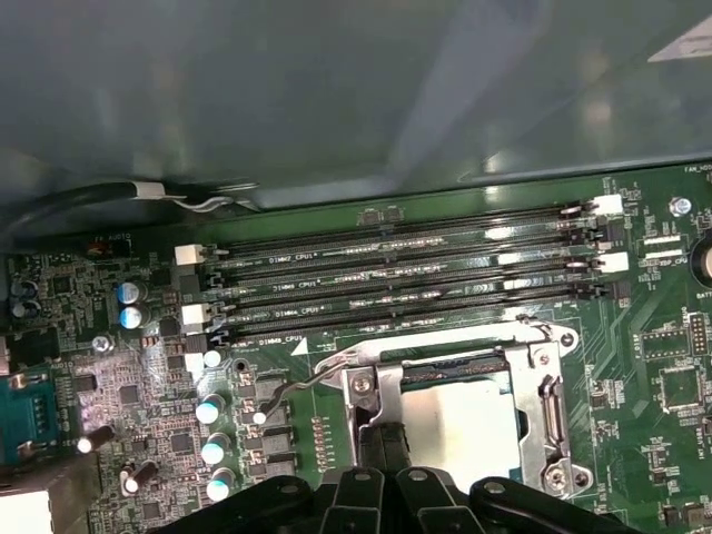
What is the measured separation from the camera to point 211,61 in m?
0.062

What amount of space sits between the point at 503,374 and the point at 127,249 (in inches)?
5.93

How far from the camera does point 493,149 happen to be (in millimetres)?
121

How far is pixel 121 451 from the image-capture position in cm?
16.7

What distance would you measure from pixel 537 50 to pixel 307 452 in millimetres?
155

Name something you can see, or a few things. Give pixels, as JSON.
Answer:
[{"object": "thin wire lever", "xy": [292, 387]}]

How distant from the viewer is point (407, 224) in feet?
0.554

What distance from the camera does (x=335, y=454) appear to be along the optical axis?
171 millimetres

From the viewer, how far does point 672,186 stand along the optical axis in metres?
0.175

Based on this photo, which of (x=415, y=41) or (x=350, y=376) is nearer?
(x=415, y=41)

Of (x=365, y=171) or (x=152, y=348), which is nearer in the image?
(x=365, y=171)

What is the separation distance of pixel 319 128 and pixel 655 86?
6.5cm

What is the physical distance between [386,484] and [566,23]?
0.105 metres

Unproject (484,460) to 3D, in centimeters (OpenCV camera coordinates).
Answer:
(4.9, 7.1, 16.6)

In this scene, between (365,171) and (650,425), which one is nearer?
(365,171)

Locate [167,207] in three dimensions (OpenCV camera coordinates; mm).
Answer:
(-62, -22, 146)

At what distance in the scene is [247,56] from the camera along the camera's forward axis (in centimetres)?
6.1

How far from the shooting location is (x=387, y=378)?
0.537ft
